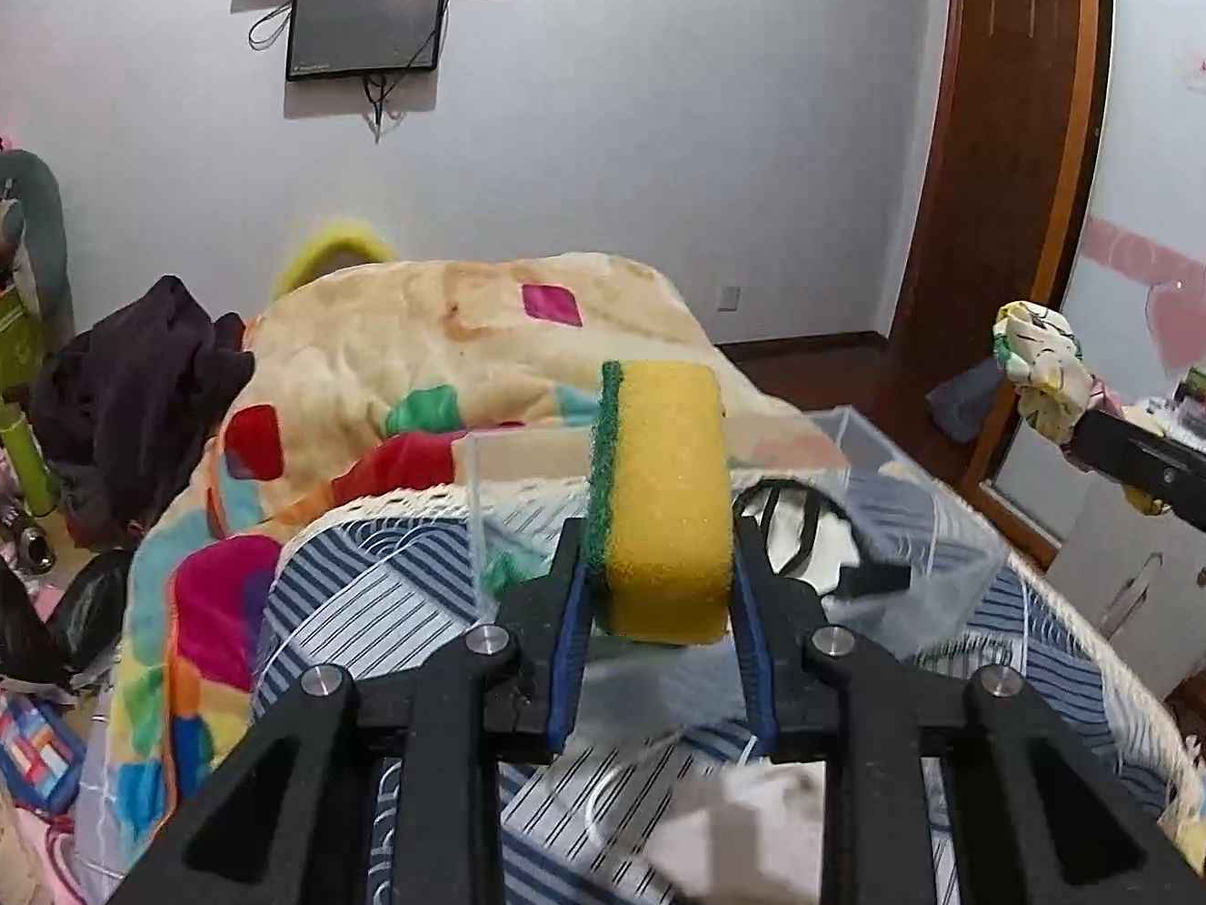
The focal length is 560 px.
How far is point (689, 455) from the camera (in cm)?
11.9
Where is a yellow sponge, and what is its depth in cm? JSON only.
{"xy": [663, 498], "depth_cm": 11.0}
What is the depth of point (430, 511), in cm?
33.7
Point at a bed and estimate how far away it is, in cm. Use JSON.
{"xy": [373, 608], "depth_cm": 25.1}
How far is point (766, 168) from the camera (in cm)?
177.3
